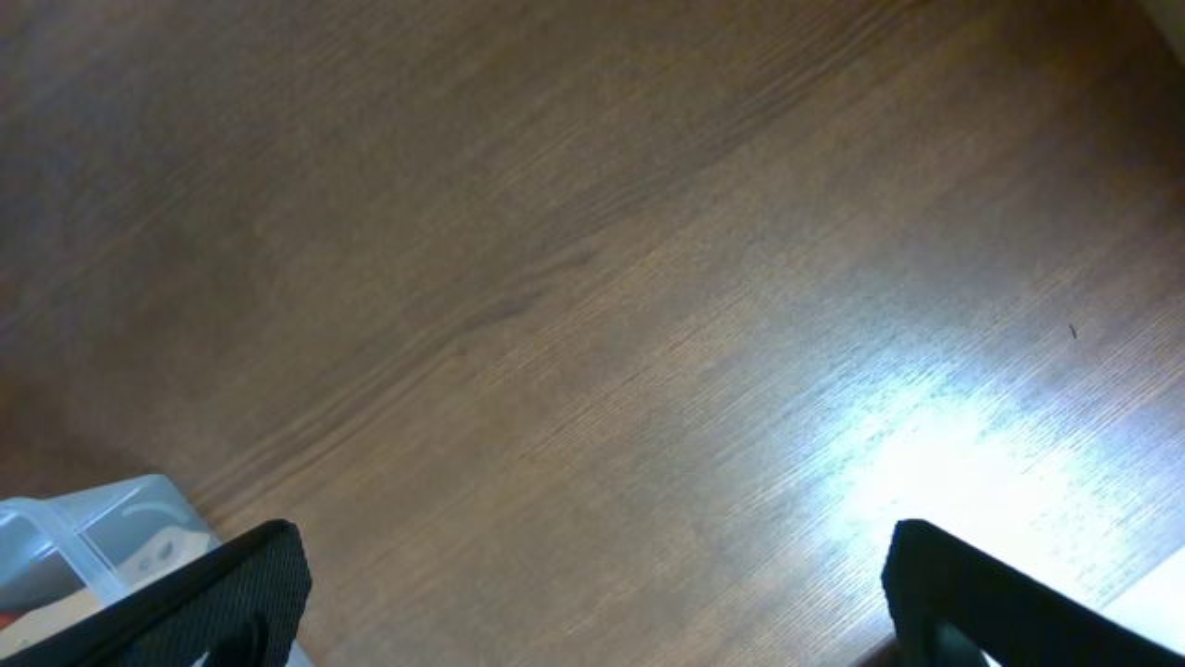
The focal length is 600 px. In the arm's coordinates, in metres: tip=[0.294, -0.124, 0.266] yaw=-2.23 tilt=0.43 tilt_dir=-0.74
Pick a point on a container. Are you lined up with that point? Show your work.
Container: at (93, 543)
Spot straight below the gripper: (571, 386)
Gap right in the image ≈ -0.223 m
Gap up in the image ≈ -0.067 m
Image right, in the arm's axes = (cos(yaw), sin(yaw)) = (cos(-2.23), sin(-2.23)) = (-0.612, -0.790)
Image up, in the arm's axes = (-sin(yaw), cos(yaw)) = (0.790, -0.612)
Move = gap right · image right + gap up · image up = -0.223 · (-0.612, -0.790) + (-0.067) · (0.790, -0.612) = (0.084, 0.217) m
New position = tip + move = (0.294, -0.124) + (0.084, 0.217) = (0.378, 0.093) m
Length of the move = √(0.084² + 0.217²) = 0.233 m
Lined up (within 0.02 m)? 0.233 ≥ 0.02, so no
